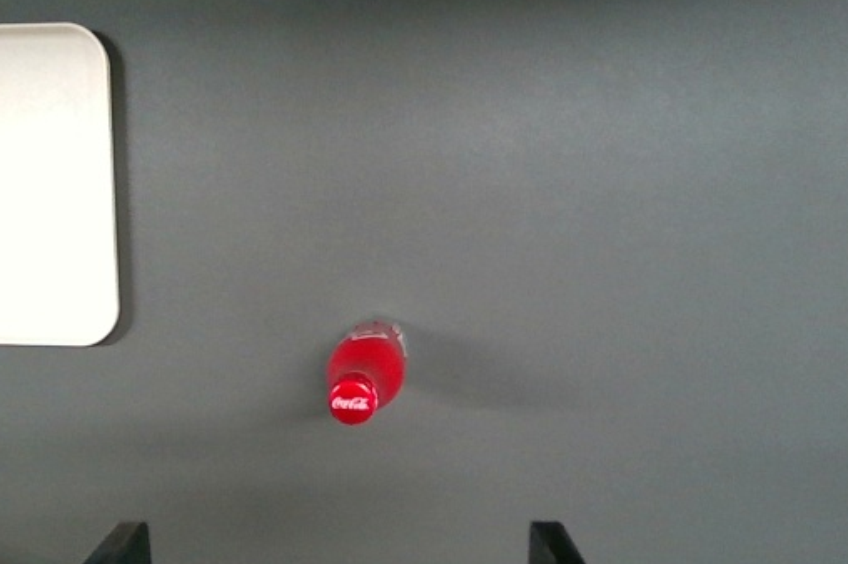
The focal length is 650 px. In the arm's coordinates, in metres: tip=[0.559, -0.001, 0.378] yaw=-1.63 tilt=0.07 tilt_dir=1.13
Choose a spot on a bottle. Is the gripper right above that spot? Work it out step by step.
Bottle: pixel (368, 362)
Where the gripper would land: (393, 339)
Offset right in the image ≈ -0.013 m
Offset up in the image ≈ -0.005 m
Image right, in the arm's axes = (cos(yaw), sin(yaw)) = (cos(-1.63), sin(-1.63)) = (-0.059, -0.998)
Image up, in the arm's axes = (-sin(yaw), cos(yaw)) = (0.998, -0.059)
Move = offset right · image right + offset up · image up = -0.013 · (-0.059, -0.998) + (-0.005) · (0.998, -0.059) = (-0.004, 0.013) m
Target = tip + move = (0.559, -0.001) + (-0.004, 0.013) = (0.555, 0.012) m
Distance to move = √((-0.004)² + 0.013²) = 0.014 m
Lined up (within 0.02 m)? 0.014 < 0.02, so yes
